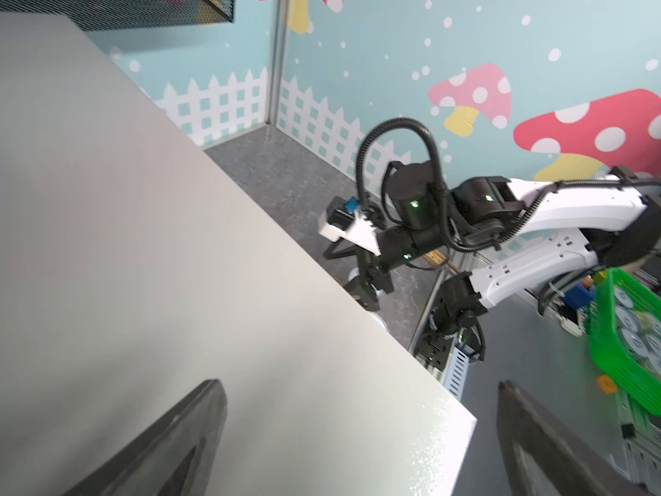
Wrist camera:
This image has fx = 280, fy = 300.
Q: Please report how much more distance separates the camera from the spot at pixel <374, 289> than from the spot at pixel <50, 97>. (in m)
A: 0.151m
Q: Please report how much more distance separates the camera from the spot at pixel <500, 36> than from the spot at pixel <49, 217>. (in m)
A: 0.346m
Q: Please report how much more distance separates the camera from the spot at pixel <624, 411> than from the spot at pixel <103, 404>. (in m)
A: 0.457m
